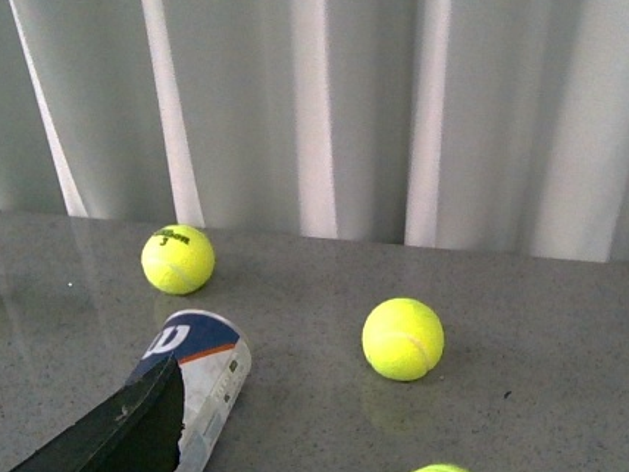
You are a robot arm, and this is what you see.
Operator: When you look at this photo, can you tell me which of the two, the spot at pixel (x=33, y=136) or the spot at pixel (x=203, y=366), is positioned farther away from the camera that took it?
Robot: spot at pixel (x=33, y=136)
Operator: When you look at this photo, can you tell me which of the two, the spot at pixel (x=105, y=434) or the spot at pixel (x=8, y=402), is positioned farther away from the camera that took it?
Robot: spot at pixel (x=8, y=402)
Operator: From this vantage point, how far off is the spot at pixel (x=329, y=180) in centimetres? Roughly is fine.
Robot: 65
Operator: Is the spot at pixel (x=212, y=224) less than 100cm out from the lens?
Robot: Yes.
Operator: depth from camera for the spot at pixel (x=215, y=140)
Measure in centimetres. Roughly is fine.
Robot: 67
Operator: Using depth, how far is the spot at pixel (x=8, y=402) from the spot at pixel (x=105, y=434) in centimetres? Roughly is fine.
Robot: 47
